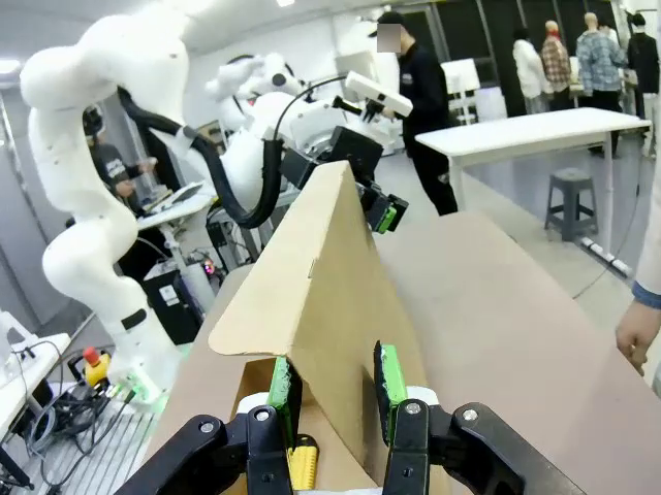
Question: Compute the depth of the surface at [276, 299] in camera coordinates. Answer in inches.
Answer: 5.3

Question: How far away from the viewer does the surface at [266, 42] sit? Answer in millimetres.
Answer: 5058

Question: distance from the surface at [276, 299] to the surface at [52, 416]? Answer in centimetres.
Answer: 86.4

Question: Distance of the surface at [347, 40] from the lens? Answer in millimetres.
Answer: 5169

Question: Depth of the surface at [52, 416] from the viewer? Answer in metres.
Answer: 0.631

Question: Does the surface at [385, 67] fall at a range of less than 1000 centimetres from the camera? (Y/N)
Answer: Y

